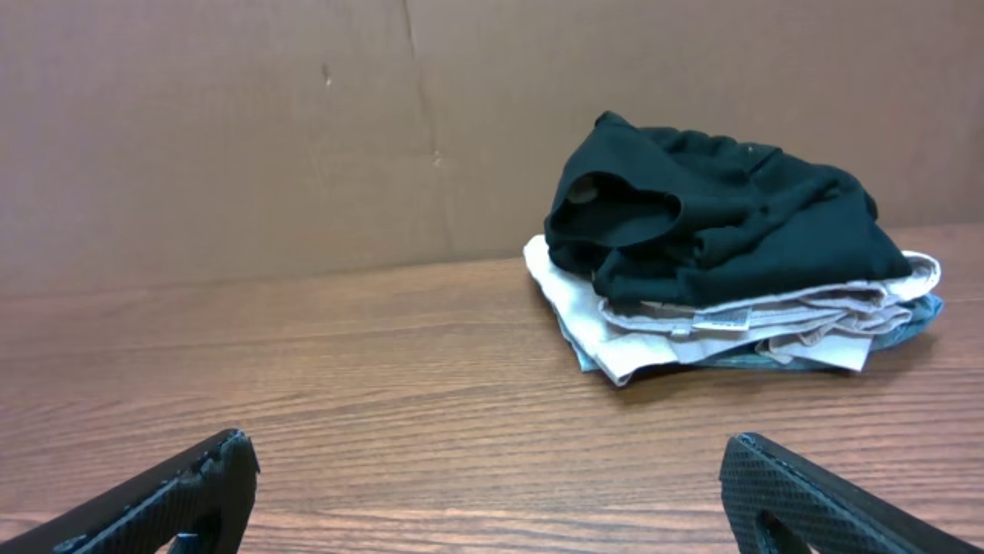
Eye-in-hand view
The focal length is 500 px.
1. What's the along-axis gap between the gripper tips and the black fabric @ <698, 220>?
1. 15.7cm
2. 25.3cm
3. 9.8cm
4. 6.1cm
2
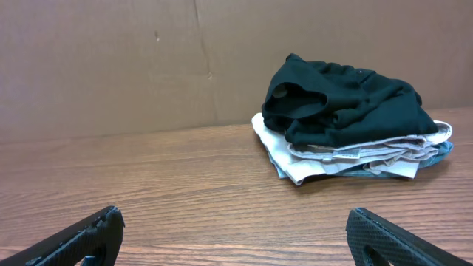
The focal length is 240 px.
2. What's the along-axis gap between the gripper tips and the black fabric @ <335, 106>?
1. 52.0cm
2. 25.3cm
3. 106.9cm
2
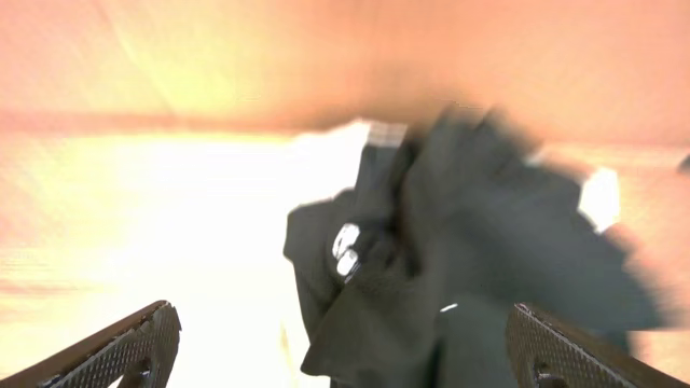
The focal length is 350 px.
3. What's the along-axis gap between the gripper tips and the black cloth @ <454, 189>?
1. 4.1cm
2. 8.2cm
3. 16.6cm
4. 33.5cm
3
